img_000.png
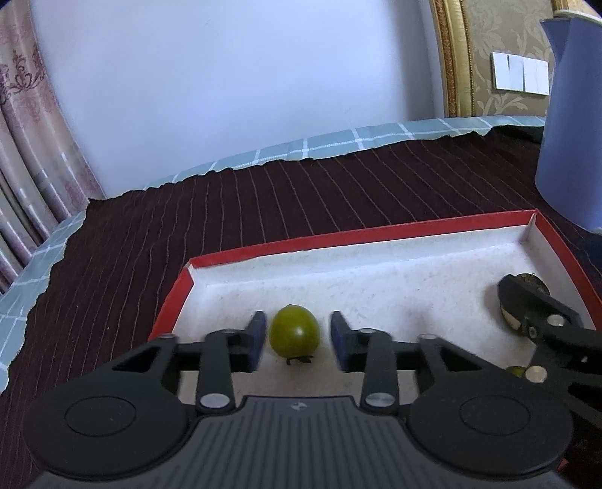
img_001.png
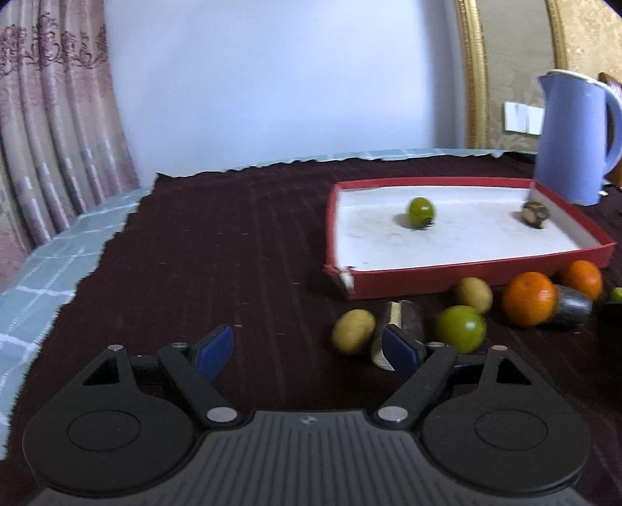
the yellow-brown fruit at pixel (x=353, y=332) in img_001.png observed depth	17.7 centimeters
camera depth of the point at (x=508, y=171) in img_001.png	46.6 centimeters
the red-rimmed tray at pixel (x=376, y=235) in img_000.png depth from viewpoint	21.0 centimeters
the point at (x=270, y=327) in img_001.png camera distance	21.7 centimeters
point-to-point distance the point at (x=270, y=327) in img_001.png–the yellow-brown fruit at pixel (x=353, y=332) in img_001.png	7.0 centimeters
